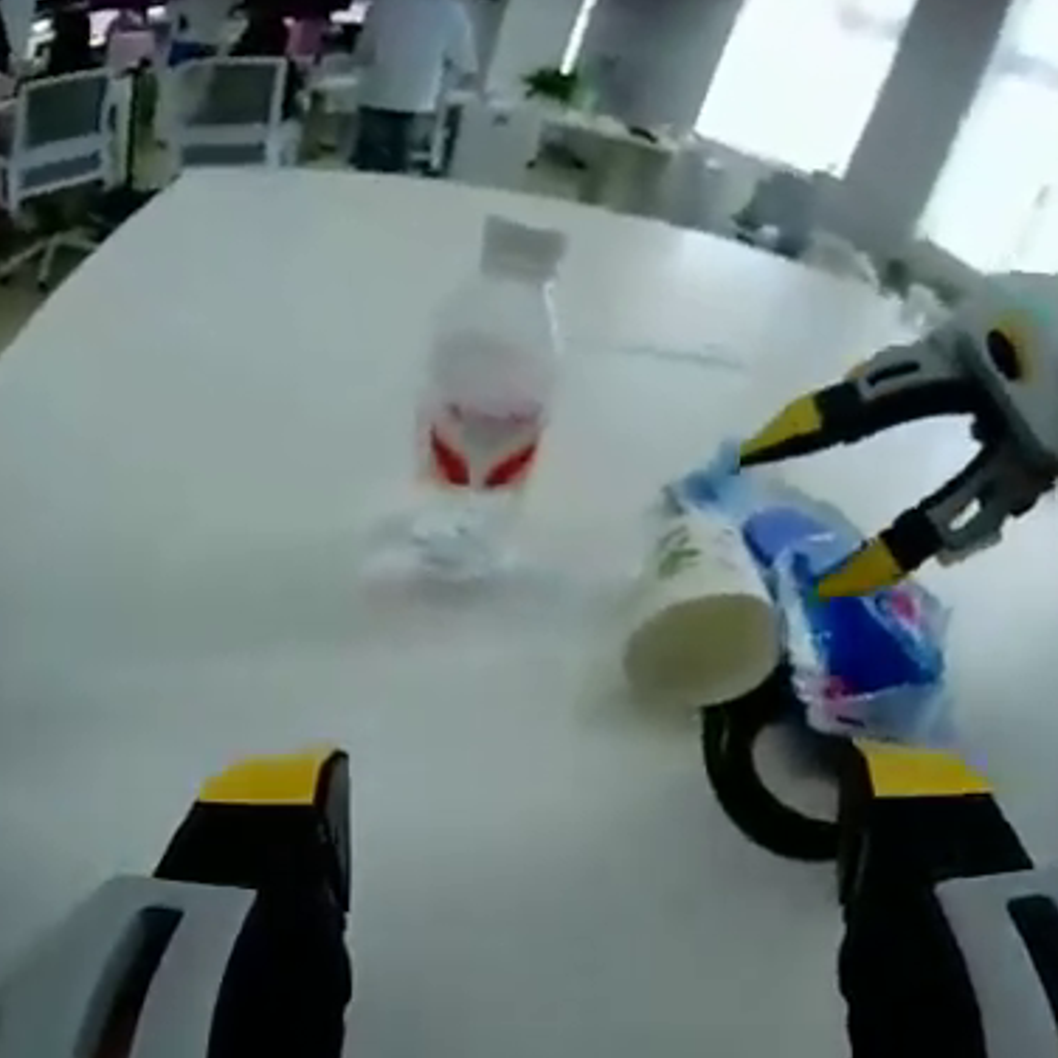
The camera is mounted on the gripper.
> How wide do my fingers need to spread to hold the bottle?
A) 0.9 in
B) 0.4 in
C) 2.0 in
C
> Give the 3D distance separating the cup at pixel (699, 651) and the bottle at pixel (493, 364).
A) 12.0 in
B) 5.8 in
B
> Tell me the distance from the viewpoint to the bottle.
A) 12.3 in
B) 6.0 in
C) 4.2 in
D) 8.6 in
D
